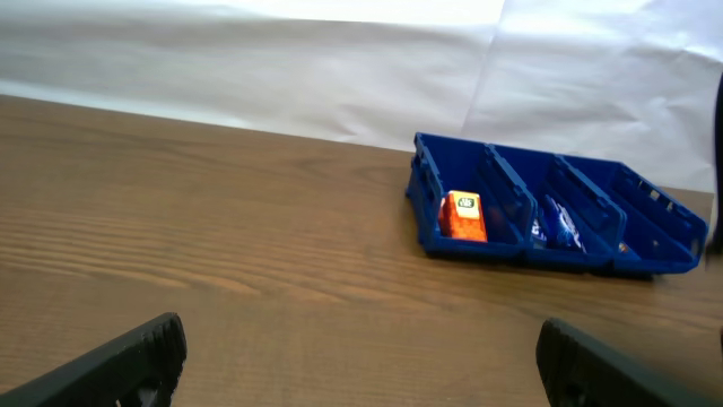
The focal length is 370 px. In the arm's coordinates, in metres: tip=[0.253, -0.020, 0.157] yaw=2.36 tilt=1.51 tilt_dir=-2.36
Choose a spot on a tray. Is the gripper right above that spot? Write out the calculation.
Tray: pixel (542, 256)
Spot straight below the gripper: below the image
Offset right in the image ≈ 0.206 m
Offset up in the image ≈ 0.248 m
Image right, in the arm's axes = (cos(yaw), sin(yaw)) = (cos(2.36), sin(2.36)) = (-0.710, 0.704)
Image up, in the arm's axes = (-sin(yaw), cos(yaw)) = (-0.704, -0.710)
Move = offset right × image right + offset up × image up = 0.206 × (-0.710, 0.704) + 0.248 × (-0.704, -0.710) = (-0.321, -0.031) m
Goal = tip + move = (0.253, -0.020) + (-0.321, -0.031) = (-0.068, -0.051) m
Length of the move = √((-0.321)² + (-0.031)²) = 0.322 m
Lined up (within 0.02 m)? 0.322 ≥ 0.02, so no
